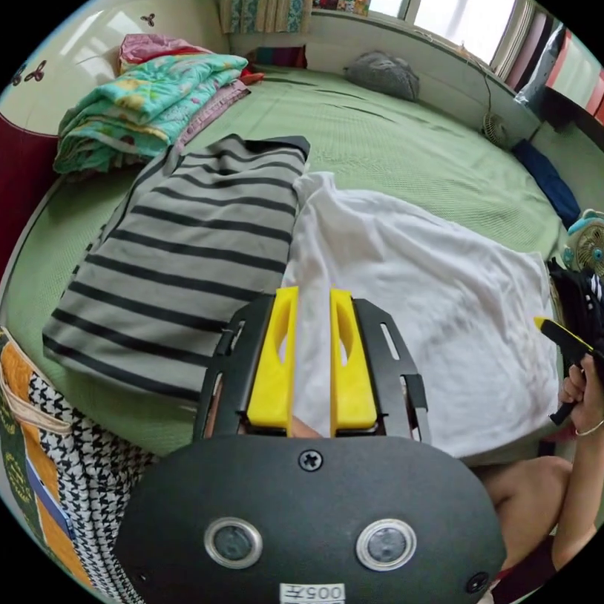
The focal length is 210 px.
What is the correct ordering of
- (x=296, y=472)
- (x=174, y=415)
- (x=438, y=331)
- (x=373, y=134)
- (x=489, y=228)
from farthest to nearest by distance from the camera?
(x=373, y=134), (x=489, y=228), (x=438, y=331), (x=174, y=415), (x=296, y=472)

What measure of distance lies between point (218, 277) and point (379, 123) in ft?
2.018

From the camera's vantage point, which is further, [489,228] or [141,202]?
[489,228]

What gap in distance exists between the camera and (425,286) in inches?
9.05

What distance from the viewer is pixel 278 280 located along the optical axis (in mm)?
203

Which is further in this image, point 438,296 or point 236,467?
point 438,296

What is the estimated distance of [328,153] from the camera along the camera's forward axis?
324 millimetres

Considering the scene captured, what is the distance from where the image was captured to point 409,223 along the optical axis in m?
0.258

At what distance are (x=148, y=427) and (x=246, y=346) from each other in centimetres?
20.6

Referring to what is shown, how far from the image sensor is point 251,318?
100 mm

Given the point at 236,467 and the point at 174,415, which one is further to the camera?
the point at 174,415

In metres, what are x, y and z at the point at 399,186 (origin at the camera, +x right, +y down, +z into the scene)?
(0.166, -0.201, 0.302)

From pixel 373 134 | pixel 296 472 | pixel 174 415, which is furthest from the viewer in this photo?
pixel 373 134

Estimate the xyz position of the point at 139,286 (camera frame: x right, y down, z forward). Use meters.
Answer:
(-0.160, -0.015, 0.168)

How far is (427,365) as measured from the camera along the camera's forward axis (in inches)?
8.01

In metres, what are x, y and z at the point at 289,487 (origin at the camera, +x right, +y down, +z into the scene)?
(-0.004, 0.048, 0.041)

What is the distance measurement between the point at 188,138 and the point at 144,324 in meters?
0.419

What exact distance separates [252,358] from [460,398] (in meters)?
0.256

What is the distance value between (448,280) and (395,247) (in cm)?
8.8

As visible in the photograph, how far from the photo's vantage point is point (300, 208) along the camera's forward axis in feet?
0.789

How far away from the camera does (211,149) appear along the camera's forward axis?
0.820 feet

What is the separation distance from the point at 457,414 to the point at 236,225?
333 mm

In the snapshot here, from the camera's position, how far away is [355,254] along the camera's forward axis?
0.759 ft
